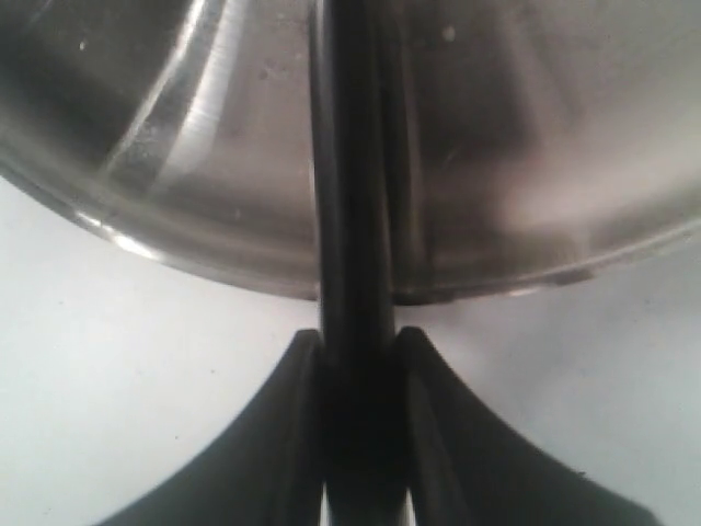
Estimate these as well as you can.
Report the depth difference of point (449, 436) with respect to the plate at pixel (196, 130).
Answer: -0.052 m
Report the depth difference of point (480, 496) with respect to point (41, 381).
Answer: -0.099 m
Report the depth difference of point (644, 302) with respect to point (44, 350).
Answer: -0.035 m
